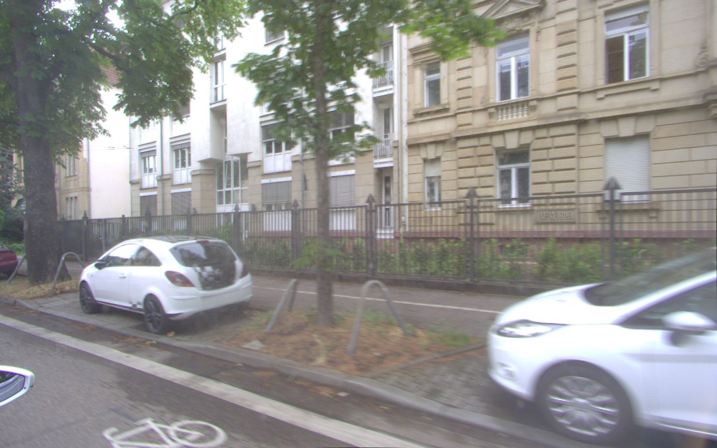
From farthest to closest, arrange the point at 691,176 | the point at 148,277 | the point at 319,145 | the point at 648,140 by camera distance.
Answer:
the point at 648,140
the point at 691,176
the point at 148,277
the point at 319,145

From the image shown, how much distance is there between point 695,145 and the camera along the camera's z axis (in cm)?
1049

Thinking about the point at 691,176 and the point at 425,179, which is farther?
the point at 425,179

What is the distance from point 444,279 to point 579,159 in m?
7.02

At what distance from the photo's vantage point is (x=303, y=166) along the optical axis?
58.8ft

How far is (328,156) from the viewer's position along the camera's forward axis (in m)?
5.00

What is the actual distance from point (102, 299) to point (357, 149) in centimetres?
560

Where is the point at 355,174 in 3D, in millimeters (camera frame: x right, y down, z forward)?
(-146, -2416, 16477)

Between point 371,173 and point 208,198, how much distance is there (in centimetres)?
1157

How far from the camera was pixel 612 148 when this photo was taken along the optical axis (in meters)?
11.7

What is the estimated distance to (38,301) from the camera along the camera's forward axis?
26.8 feet

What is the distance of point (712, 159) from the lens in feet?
33.8

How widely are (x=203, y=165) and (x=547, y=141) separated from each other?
18.7 meters

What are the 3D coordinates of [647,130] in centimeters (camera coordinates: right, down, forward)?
(870, -290, 1105)

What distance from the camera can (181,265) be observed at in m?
5.82

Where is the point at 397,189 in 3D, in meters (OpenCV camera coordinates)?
(1.64, -1.67, 15.40)

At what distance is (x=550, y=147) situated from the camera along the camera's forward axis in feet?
40.3

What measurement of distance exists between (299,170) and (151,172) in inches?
542

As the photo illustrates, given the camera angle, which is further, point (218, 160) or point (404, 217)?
point (218, 160)

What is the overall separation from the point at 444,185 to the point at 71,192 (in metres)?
33.3

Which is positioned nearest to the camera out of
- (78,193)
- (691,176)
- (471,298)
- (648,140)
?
(471,298)

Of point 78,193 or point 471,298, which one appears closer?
point 471,298

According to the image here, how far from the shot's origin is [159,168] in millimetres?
24553
